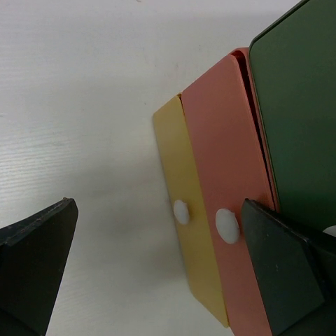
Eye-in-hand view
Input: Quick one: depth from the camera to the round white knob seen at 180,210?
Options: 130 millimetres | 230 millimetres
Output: 230 millimetres
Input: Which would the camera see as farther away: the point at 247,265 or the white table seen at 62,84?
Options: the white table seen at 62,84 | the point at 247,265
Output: the white table seen at 62,84
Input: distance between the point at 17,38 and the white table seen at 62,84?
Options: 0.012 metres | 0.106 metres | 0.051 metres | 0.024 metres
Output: 0.051 metres
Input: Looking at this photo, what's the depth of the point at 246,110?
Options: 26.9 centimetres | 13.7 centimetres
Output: 13.7 centimetres
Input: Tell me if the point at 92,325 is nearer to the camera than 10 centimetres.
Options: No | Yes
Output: No
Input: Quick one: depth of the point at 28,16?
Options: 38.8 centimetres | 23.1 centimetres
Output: 23.1 centimetres
